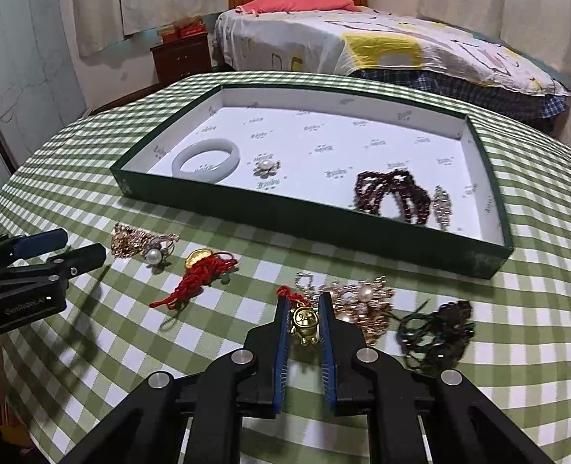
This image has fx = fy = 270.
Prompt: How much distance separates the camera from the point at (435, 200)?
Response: 19.8 cm

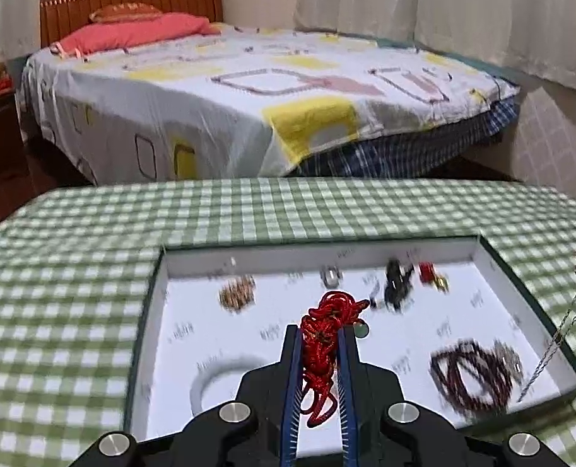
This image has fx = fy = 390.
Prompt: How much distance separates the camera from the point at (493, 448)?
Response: 6.1 cm

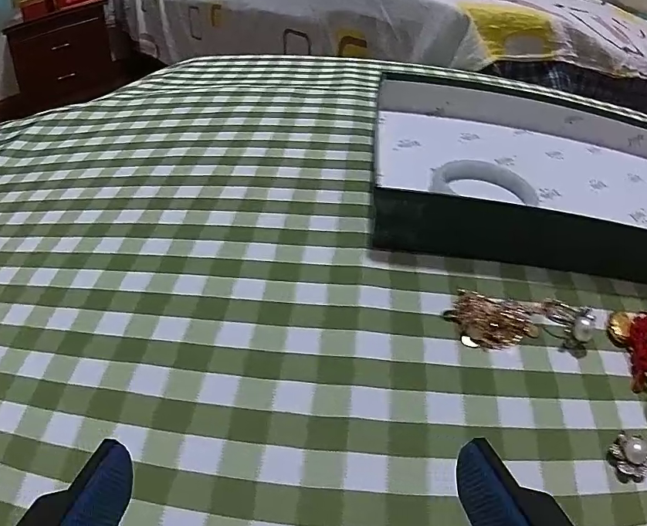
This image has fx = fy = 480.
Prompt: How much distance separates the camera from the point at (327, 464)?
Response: 15.2 cm

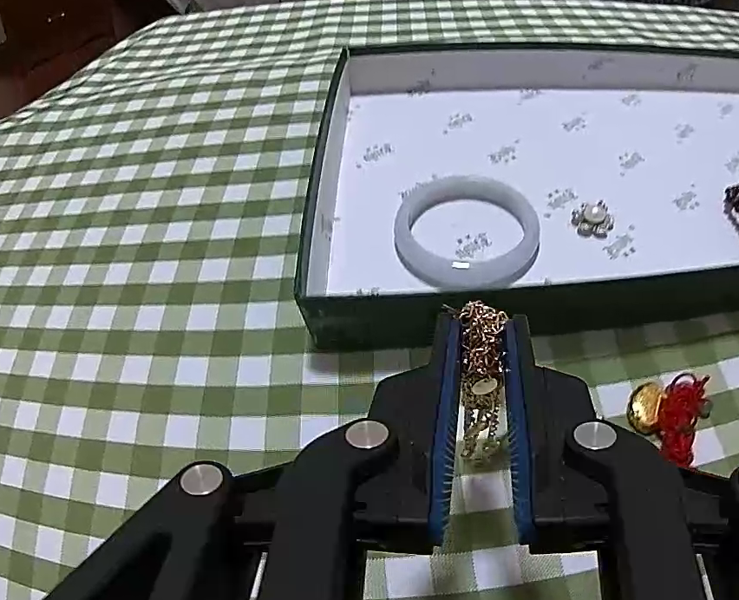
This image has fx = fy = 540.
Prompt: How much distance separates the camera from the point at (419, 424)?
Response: 8.5 cm

